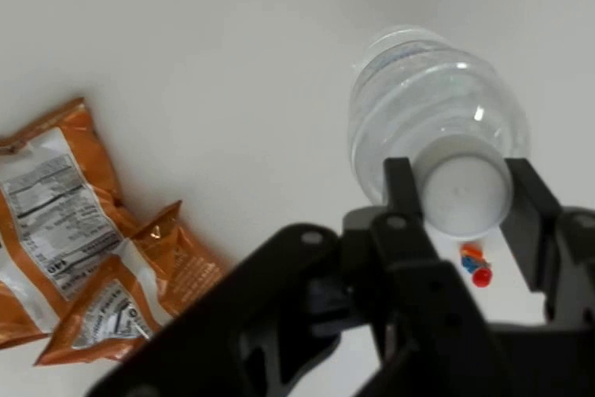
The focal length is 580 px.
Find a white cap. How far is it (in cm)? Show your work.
Pixel: (460, 168)
Edge pixels: (452, 135), (477, 237)
Apparent size = sqrt((477 - 452)^2 + (237 - 135)^2) = 105 px
Real size ≈ 2.8 cm
Distance from the camera = focal length * real size / apparent size = 580 * 2.8 / 105 = 15.5 cm
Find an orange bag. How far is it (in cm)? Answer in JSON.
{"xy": [12, 200], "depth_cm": 37.9}
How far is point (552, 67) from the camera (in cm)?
38.5
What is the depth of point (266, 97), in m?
0.392
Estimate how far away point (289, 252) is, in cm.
11.4
